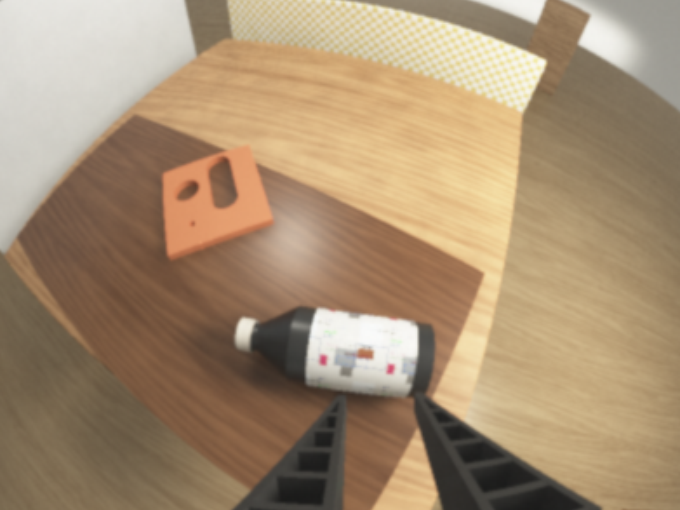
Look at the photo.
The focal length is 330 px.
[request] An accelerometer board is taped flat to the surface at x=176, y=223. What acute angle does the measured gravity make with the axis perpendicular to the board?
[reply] 0°.
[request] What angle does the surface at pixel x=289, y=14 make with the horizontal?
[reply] 90°.
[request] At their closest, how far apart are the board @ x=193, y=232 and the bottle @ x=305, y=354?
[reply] 4.8 inches.
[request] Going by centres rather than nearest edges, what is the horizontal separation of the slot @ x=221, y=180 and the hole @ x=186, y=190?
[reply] 2.0 inches.
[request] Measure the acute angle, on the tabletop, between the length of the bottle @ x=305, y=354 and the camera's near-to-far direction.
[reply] 83°.
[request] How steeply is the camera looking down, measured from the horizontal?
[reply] 60°.
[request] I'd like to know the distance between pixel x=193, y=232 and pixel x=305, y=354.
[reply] 8.8 inches.
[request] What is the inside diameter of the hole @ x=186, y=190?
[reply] 1.5 inches.
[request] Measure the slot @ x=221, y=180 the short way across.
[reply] 1.4 inches.
